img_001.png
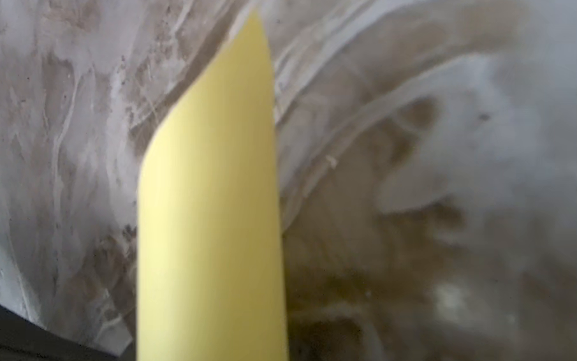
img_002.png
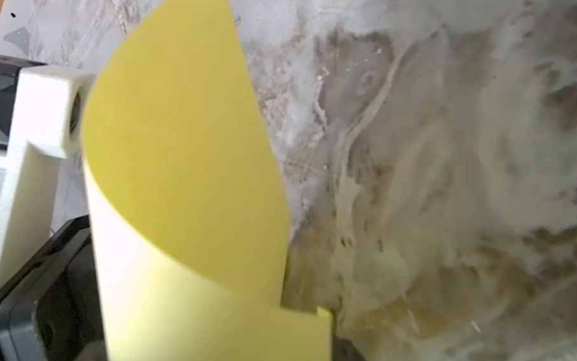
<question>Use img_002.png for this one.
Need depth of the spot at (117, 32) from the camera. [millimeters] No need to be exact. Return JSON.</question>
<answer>{"estimate_mm": 300}</answer>
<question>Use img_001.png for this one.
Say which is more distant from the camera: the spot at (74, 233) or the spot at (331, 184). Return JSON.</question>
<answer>{"estimate": "spot at (74, 233)"}</answer>
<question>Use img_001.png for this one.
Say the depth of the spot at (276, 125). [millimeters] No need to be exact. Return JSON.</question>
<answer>{"estimate_mm": 98}</answer>
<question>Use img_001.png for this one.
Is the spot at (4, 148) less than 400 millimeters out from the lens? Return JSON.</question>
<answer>{"estimate": true}</answer>
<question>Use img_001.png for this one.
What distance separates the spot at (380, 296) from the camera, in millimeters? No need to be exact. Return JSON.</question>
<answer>{"estimate_mm": 89}</answer>
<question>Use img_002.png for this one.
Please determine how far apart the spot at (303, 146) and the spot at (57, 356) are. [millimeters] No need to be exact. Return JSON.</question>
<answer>{"estimate_mm": 112}</answer>
